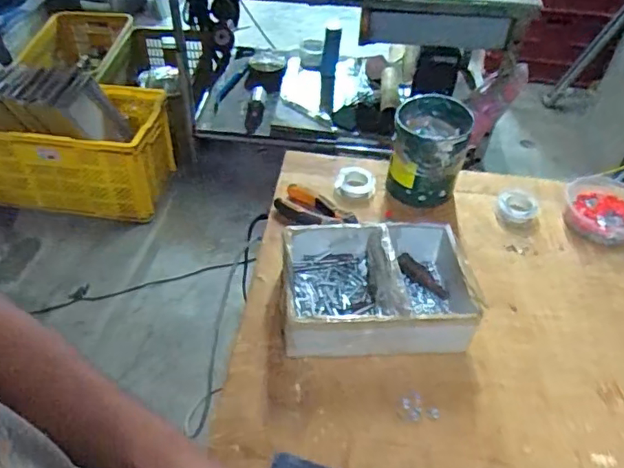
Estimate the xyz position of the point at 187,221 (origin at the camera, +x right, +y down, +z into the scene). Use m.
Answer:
(-0.442, -0.045, 1.909)

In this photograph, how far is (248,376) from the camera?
63.6cm

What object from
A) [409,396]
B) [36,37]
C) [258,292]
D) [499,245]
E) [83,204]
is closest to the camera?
[409,396]

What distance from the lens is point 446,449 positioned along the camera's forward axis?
589 millimetres

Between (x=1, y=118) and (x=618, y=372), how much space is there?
182.3cm

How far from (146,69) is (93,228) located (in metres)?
0.699

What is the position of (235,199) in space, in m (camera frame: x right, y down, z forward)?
(-0.276, -0.125, 1.952)

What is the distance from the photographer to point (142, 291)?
66.24 inches

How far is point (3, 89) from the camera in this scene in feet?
5.526

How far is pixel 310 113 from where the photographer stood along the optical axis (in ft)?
6.365

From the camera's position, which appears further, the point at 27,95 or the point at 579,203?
the point at 27,95

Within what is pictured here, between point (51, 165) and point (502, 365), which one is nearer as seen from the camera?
point (502, 365)

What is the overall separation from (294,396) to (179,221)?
138.4 cm

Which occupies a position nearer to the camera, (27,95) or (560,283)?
(560,283)

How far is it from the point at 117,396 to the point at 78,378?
34 millimetres

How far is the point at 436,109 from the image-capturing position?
0.858m

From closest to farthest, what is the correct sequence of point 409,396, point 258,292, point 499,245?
1. point 409,396
2. point 258,292
3. point 499,245

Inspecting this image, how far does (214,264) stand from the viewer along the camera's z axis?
1755 millimetres

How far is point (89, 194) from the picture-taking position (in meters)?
1.814

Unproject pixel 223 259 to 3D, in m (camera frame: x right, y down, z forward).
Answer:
(-0.287, 0.082, 1.756)

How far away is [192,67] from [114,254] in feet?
2.785

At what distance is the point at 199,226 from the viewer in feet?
6.239

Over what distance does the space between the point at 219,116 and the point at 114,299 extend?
74.3 cm
